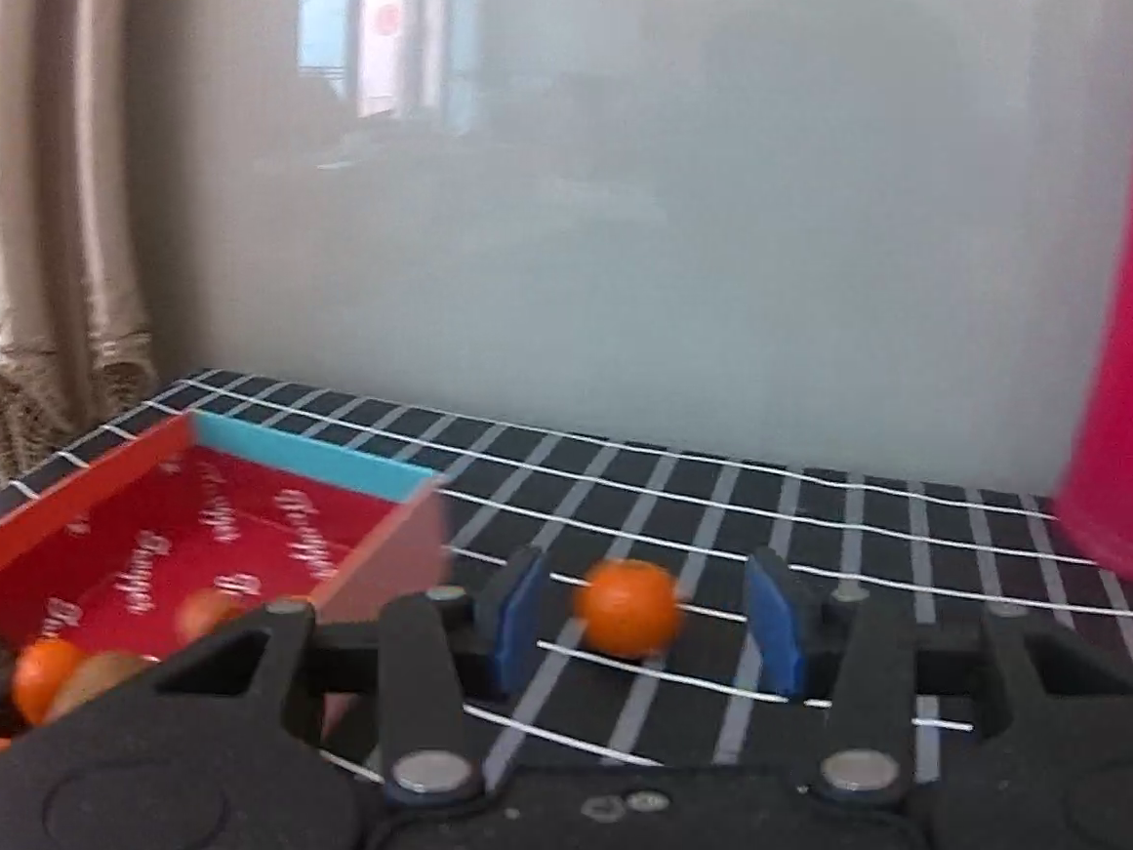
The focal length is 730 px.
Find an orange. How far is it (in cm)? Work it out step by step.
Position in the image: (630, 611)
Edge pixels: (575, 609), (680, 609)
Size in pixels = 680 - 575 = 105 px
Real size ≈ 4.4 cm
Distance from the camera = focal length · real size / size in pixels = 730 · 4.4 / 105 = 30.6 cm
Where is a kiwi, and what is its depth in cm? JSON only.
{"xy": [83, 681], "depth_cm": 17.6}
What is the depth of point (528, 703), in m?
0.268
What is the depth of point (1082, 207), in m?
0.391
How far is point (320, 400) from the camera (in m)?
0.509
